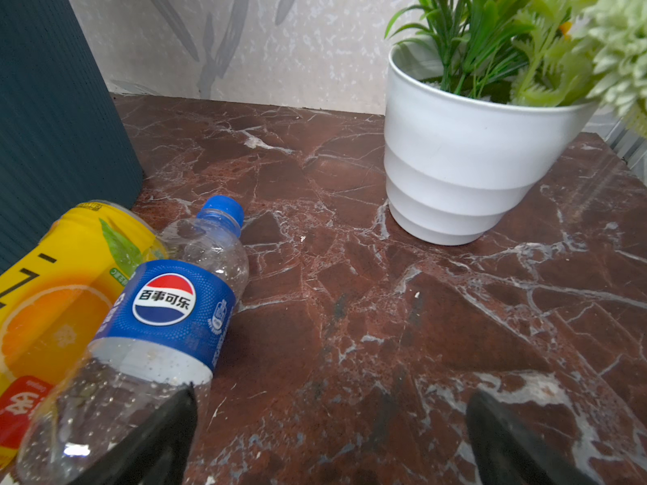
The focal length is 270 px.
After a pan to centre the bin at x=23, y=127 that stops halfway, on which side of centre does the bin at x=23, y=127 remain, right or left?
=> left
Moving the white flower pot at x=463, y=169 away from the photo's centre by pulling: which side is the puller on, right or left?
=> right
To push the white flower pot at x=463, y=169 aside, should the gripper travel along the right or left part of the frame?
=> right
